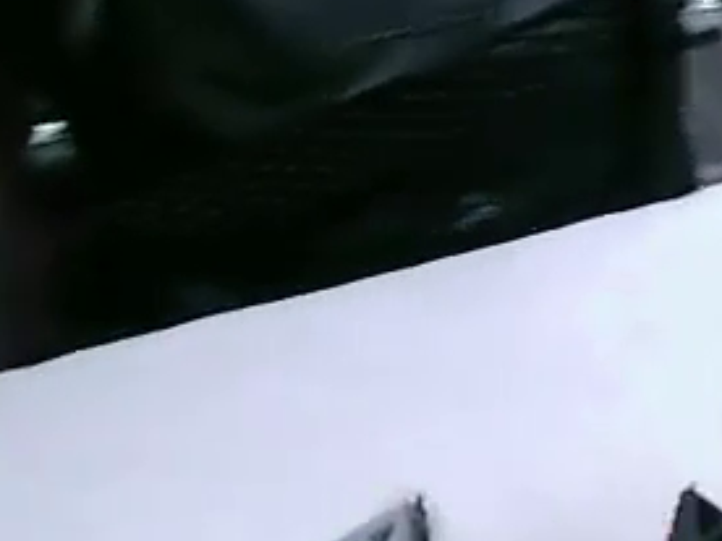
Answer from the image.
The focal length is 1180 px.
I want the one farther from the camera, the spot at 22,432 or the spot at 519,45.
spot at 519,45

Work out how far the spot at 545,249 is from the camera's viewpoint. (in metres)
0.53

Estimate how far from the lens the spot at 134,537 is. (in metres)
0.48

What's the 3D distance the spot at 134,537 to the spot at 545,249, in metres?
0.22

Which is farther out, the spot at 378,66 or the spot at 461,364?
spot at 378,66

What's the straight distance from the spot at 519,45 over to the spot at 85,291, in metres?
0.38

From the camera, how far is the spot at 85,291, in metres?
0.94

